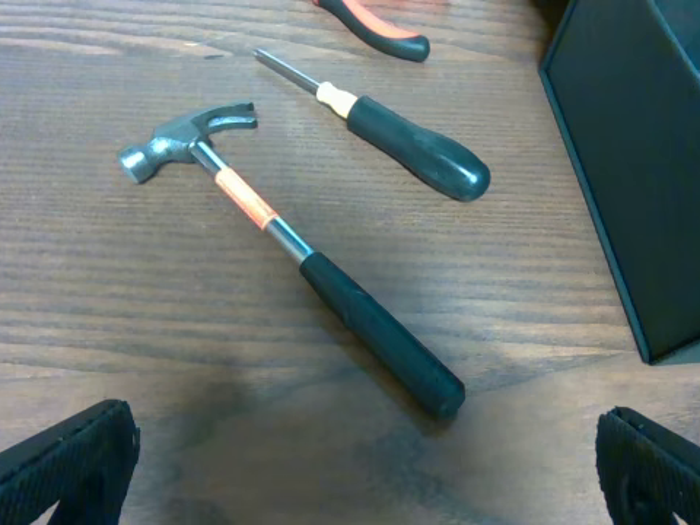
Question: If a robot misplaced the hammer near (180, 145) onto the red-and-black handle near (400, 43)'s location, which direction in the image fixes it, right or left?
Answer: Left.

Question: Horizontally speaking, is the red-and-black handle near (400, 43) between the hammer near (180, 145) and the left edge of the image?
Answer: No.

